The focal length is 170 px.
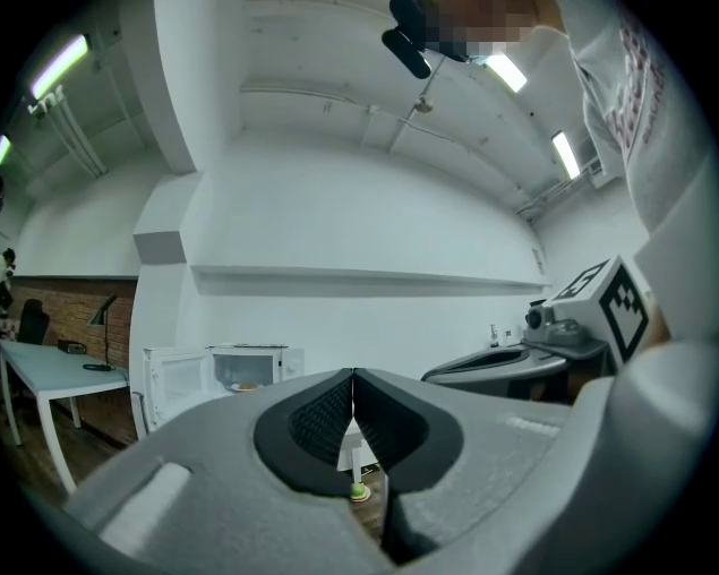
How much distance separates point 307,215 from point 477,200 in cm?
243.0

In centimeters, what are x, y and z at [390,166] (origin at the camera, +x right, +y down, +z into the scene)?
(33.5, -131.3, 161.9)

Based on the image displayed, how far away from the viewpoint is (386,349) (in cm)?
119.8

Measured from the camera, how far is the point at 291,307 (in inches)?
42.55

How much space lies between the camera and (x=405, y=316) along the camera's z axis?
4.339 feet

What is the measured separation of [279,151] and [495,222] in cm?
291.6

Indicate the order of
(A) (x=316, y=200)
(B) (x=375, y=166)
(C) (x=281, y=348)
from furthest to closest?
(B) (x=375, y=166) → (A) (x=316, y=200) → (C) (x=281, y=348)

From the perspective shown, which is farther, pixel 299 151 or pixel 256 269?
pixel 299 151

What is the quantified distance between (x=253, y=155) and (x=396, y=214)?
1408 mm

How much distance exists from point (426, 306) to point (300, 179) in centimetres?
149.5

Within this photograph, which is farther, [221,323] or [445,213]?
[445,213]

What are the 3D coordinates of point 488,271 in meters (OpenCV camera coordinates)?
(1.422, -0.180, 1.626)

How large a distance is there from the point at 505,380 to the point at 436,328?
1.459 m

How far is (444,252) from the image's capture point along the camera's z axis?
57.24 inches

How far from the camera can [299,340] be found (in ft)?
3.406

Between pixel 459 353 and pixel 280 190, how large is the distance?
6.702ft

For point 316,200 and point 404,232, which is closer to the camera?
point 316,200

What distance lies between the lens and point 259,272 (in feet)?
3.345

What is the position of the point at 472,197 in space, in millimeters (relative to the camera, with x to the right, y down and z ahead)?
(1645, -1306, 2052)

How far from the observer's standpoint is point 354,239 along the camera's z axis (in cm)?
119.3

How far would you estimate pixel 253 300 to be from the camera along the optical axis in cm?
101.3

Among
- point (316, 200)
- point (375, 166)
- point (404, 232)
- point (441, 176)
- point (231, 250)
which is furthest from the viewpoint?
point (441, 176)

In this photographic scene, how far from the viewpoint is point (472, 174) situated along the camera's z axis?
2039mm
